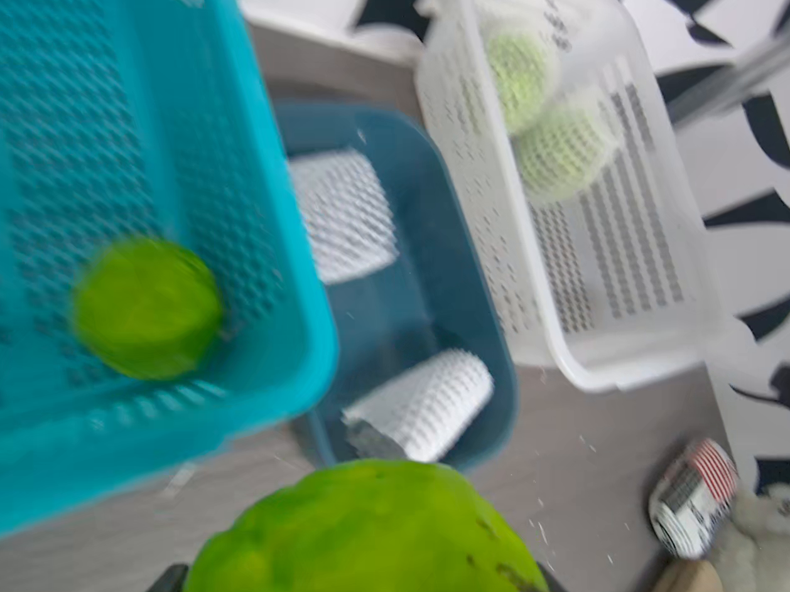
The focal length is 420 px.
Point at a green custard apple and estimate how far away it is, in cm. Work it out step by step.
Pixel: (148, 300)
Opposite edges: (112, 367), (184, 248)
Size in the image = √((184 − 112)² + (367 − 248)²) = 139 px
Real size ≈ 6.8 cm
Depth = focal length × real size ÷ size in the image = 420 × 6.8 ÷ 139 = 20.5 cm
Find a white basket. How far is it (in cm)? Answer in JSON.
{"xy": [596, 274], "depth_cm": 45.4}
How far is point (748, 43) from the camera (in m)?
0.532
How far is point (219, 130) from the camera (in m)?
0.223
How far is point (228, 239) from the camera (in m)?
0.237
